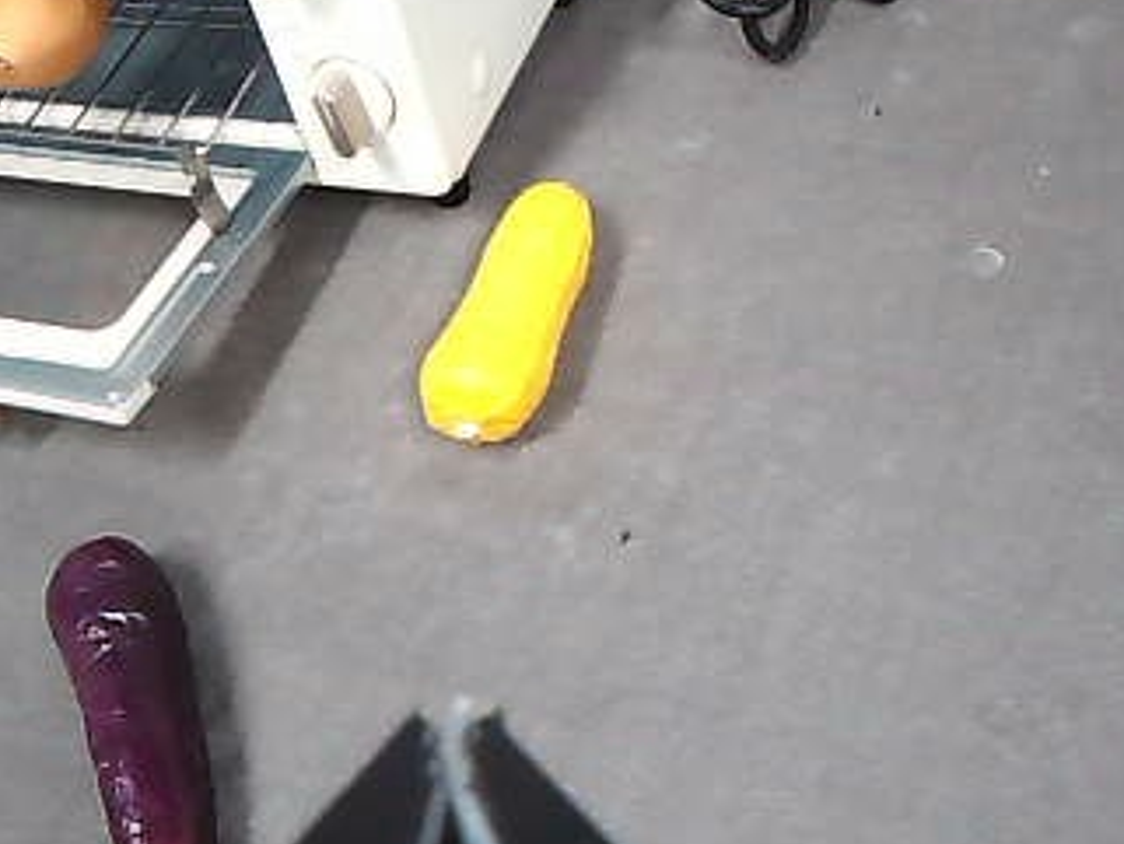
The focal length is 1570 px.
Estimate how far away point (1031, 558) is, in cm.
52.6
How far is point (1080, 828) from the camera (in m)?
0.466
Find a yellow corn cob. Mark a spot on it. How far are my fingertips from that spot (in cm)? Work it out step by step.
Where the fingertips would meet: pixel (460, 751), depth ≈ 13.4 cm
Yellow corn cob: pixel (484, 379), depth ≈ 58.1 cm
Ahead = object depth − fingertip depth = 58.1 − 13.4 = 44.7 cm
Right of the fingertips ≈ 0.9 cm
Down from the fingertips ≈ -5.1 cm
Distance = √(ahead² + right² + down²) = √(44.7² + 0.9² + (-5.1)²) = 45.0 cm
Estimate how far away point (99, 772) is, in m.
0.521
